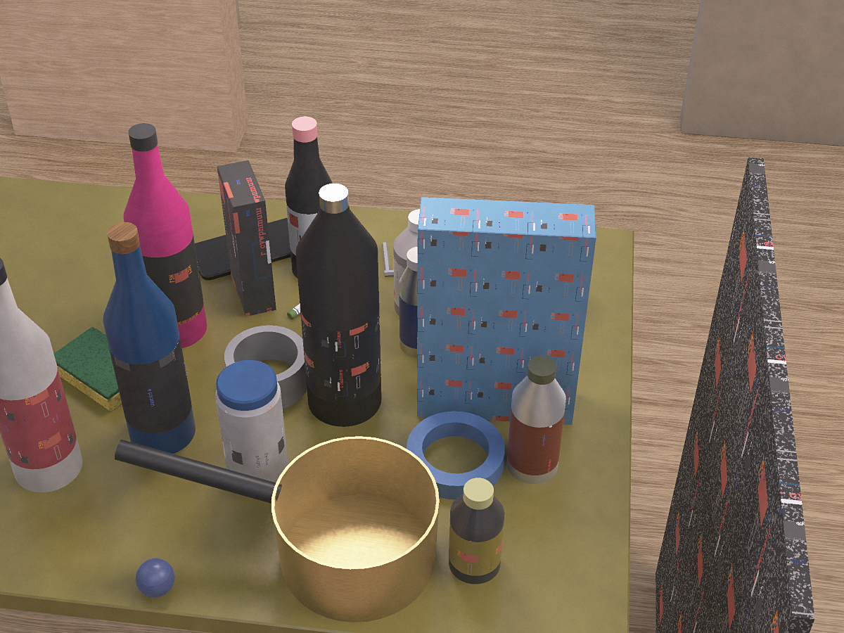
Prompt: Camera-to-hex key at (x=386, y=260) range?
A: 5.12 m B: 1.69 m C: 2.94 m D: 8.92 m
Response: B

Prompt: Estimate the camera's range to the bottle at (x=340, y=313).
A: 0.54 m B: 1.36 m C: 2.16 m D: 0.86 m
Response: B

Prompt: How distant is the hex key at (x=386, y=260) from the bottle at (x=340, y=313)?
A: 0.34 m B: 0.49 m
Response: A

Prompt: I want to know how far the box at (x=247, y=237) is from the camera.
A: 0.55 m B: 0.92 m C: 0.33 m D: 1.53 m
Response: D

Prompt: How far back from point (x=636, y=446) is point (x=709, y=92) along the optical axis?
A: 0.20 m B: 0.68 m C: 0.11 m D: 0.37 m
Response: B

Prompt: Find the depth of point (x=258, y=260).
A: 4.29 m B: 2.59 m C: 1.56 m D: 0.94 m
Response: C

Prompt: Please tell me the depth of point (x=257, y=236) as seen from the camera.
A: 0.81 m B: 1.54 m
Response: B

